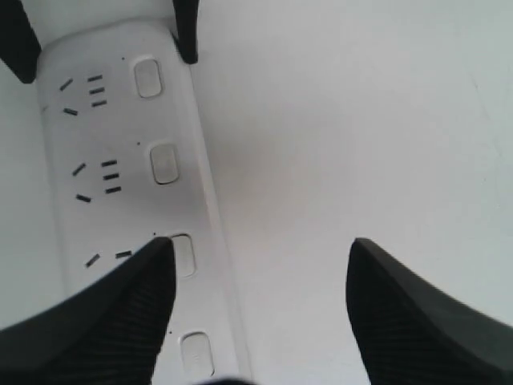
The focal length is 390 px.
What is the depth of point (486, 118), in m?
0.20
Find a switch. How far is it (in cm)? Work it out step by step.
Pixel: (164, 166)
Opposite edges: (160, 144), (168, 183)
Apparent size = √((168 − 160)² + (183 − 144)²) = 40 px
True size ≈ 1.8 cm
Depth = focal length × true size / apparent size = 390 × 1.8 / 40 = 17.6 cm
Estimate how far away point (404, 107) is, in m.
0.20
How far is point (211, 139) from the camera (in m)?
0.21
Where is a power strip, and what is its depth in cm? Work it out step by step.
Pixel: (131, 176)
Opposite edges: (56, 224), (214, 194)
Apparent size = √((214 − 56)² + (224 − 194)²) = 161 px
True size ≈ 7.3 cm
Depth = focal length × true size / apparent size = 390 × 7.3 / 161 = 17.7 cm
